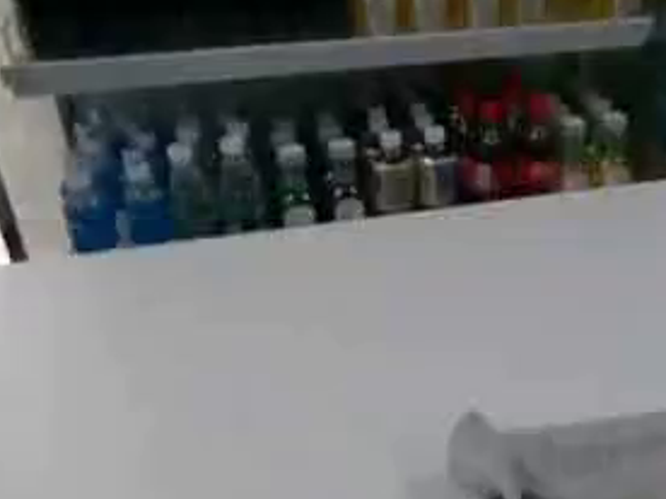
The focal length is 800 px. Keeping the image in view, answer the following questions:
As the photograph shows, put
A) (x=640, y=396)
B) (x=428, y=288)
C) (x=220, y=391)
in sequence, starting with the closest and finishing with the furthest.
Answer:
(x=640, y=396)
(x=220, y=391)
(x=428, y=288)

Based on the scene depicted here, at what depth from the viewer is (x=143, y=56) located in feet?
3.600

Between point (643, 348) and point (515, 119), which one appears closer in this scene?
point (643, 348)

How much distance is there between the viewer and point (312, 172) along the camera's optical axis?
4.130ft

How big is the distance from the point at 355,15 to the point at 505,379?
94.6 centimetres

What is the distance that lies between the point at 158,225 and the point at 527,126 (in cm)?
56.2

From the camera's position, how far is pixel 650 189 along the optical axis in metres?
0.416

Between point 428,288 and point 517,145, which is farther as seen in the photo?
point 517,145

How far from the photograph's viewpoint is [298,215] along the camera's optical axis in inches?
48.12

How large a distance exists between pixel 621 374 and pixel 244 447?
5.18 inches

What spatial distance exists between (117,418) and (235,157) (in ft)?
3.017

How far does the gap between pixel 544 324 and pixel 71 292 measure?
0.204m

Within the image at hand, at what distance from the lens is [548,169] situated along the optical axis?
122.0 centimetres

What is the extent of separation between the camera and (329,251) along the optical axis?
37.9 centimetres

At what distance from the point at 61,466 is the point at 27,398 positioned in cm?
4.5

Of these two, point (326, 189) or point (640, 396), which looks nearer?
point (640, 396)

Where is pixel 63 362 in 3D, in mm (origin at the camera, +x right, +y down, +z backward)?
(-99, 43, -315)

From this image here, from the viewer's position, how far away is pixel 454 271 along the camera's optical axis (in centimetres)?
35.1

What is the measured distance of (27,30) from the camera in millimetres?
1130

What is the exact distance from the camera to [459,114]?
4.093 ft

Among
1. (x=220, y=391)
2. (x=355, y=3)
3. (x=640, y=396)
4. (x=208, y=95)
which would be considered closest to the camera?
(x=640, y=396)

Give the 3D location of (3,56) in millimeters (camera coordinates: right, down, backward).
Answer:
(-413, -243, -1126)

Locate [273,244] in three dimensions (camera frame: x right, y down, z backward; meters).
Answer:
(-0.027, -0.002, -0.392)
